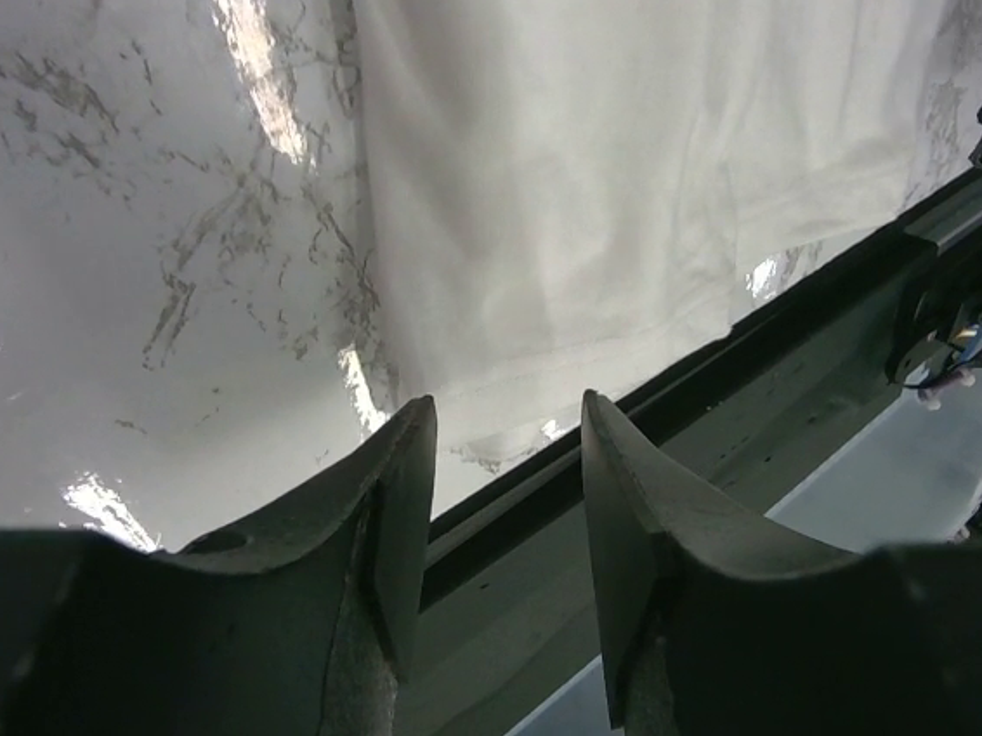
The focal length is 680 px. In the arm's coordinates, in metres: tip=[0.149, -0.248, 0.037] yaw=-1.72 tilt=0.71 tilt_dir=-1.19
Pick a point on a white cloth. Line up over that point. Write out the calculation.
White cloth: pixel (625, 105)
Where the gripper would land: (456, 369)
Error right in the image ≈ 0.043 m
Error up in the image ≈ 0.057 m
Image right, in the arm's axes = (cos(yaw), sin(yaw)) = (cos(-1.72), sin(-1.72)) = (-0.149, -0.989)
Image up, in the arm's axes = (-sin(yaw), cos(yaw)) = (0.989, -0.149)
Move = error right × image right + error up × image up = 0.043 × (-0.149, -0.989) + 0.057 × (0.989, -0.149) = (0.050, -0.051) m
Target = tip + move = (0.149, -0.248) + (0.050, -0.051) = (0.199, -0.299) m
Distance to move = √(0.050² + (-0.051)²) = 0.071 m
Lined up before the move (within 0.02 m)? 0.071 ≥ 0.02, so no
